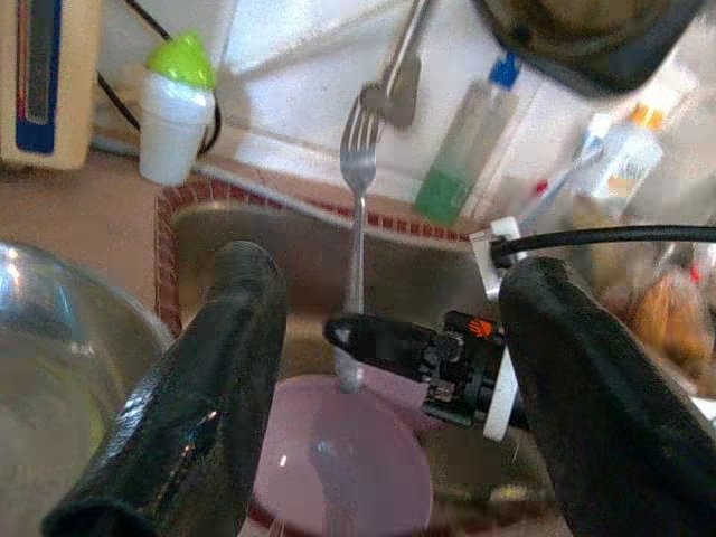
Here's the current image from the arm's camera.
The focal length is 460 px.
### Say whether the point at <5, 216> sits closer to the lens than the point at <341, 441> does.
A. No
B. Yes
B

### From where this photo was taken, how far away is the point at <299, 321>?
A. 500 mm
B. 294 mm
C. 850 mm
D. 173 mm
A

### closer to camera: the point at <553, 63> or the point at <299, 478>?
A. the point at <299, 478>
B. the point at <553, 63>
A

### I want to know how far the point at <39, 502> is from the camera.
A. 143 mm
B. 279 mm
A

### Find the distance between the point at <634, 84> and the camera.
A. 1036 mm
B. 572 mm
B

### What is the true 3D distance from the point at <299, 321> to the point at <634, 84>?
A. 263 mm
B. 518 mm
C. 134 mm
B

